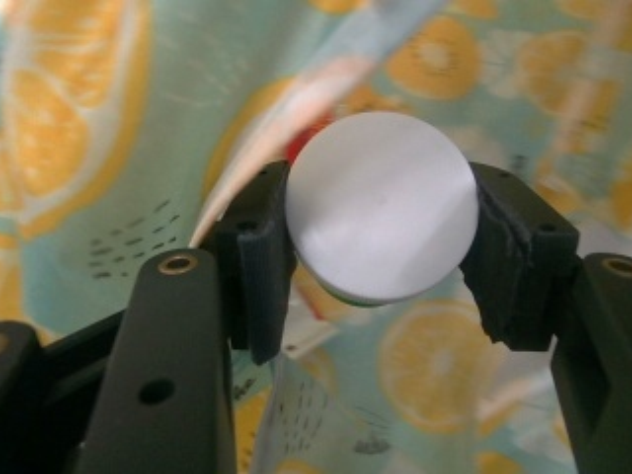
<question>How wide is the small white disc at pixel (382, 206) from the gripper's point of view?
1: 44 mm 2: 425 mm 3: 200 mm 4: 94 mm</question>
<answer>1</answer>
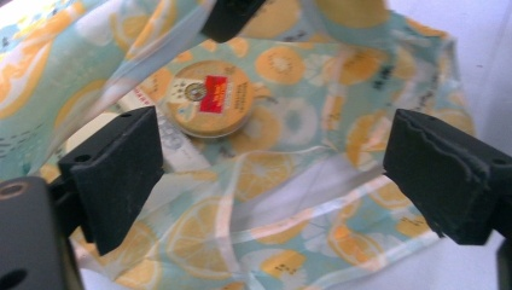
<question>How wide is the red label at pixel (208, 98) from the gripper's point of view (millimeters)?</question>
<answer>16 mm</answer>
